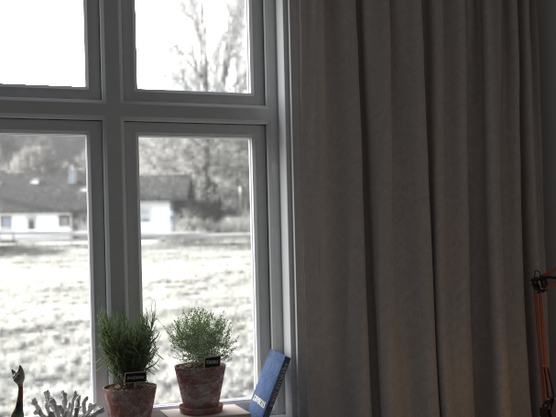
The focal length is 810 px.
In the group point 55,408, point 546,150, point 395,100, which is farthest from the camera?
point 546,150

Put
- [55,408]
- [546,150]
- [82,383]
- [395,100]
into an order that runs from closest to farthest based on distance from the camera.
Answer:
[55,408] → [82,383] → [395,100] → [546,150]

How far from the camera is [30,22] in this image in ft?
7.96

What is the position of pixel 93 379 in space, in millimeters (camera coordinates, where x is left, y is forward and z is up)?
(553, 2414, -515)

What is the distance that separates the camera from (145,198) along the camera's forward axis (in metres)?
2.51

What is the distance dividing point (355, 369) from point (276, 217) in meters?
0.54

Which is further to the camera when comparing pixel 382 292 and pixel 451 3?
pixel 451 3

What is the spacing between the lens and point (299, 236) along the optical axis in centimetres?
253

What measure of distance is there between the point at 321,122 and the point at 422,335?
73cm

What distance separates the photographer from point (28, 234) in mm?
2394

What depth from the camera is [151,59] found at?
254 centimetres

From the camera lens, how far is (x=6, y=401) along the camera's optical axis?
2.35 metres

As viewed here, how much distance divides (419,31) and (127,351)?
1318 mm

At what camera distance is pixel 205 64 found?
2601 mm

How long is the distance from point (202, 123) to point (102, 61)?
0.36 meters

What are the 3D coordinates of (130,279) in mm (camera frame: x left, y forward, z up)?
(449, 2462, -215)

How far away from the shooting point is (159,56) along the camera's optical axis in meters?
2.55

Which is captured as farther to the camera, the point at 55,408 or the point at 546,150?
the point at 546,150

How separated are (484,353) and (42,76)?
164cm

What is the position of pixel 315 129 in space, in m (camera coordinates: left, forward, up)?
(-0.11, 2.46, 0.24)

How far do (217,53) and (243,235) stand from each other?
59cm

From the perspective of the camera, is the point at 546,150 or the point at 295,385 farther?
the point at 546,150

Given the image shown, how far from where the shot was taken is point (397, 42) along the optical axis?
2.58 m
